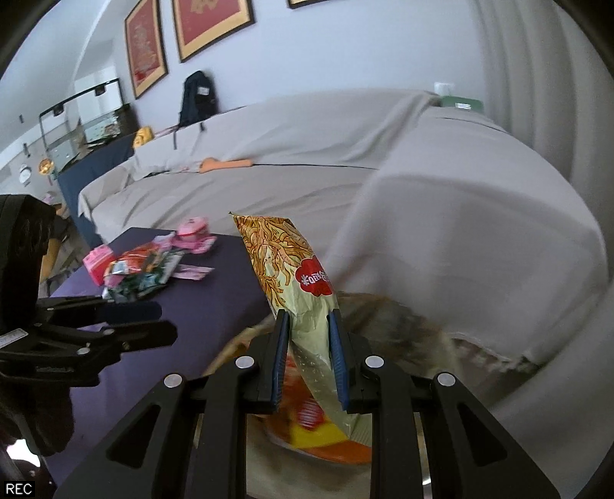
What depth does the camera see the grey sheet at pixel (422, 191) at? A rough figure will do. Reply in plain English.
The grey sheet at pixel (422, 191) appears at a camera distance of 19 centimetres.
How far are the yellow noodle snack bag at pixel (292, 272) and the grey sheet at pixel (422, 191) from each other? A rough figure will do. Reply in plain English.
Measured in 3D, the distance from the yellow noodle snack bag at pixel (292, 272) to the grey sheet at pixel (422, 191) is 14 centimetres.
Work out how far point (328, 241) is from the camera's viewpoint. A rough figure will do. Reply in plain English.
The z-distance from the camera to point (328, 241) is 44 centimetres.
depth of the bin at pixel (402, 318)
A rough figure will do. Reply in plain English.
The distance from the camera to the bin at pixel (402, 318) comes out to 24 centimetres.
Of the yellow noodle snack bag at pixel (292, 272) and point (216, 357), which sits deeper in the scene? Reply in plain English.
As for the yellow noodle snack bag at pixel (292, 272) and point (216, 357), the farther away is point (216, 357).
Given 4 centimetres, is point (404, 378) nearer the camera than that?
Nope
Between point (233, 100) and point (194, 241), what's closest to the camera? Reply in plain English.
The nearer to the camera, of point (233, 100) and point (194, 241), is point (194, 241).
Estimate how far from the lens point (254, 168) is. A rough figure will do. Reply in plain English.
The depth at point (254, 168) is 90 centimetres.
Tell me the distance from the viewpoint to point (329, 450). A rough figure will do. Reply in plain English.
The camera is separated from point (329, 450) by 15 centimetres.
